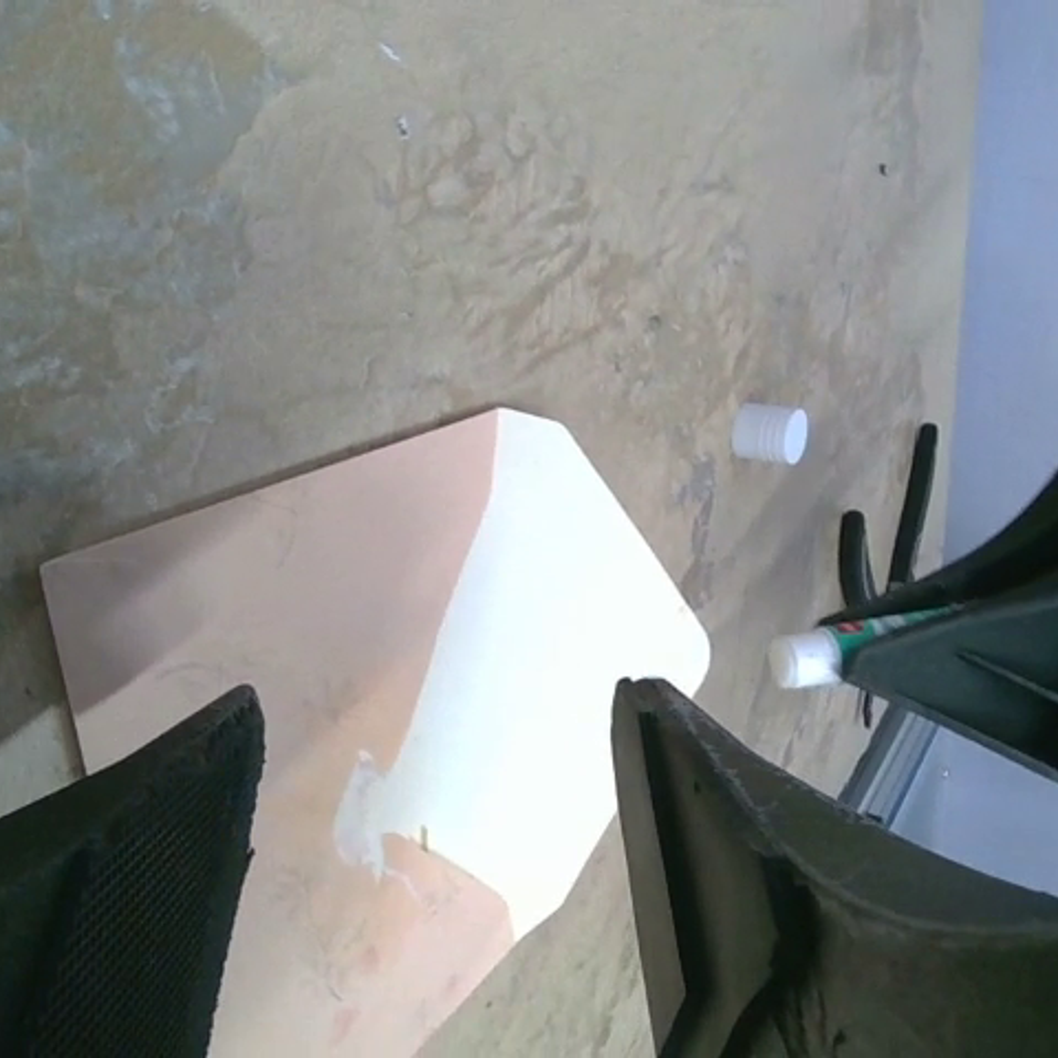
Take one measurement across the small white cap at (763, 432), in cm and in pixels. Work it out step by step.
True span ≈ 2.4 cm
Edges: (735, 429), (805, 437)
Span in the image = √((805 − 735)² + (437 − 429)²) = 70 px
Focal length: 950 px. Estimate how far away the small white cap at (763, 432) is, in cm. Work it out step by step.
Distance from the camera = focal length × true span ÷ span in the image = 950 × 2.4 ÷ 70 = 32.6 cm
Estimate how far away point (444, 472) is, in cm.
21.2
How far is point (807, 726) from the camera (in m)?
0.478
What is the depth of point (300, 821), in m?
0.196
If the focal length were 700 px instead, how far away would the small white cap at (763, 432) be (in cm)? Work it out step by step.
Distance from the camera = focal length × true span ÷ span in the image = 700 × 2.4 ÷ 70 = 24.0 cm
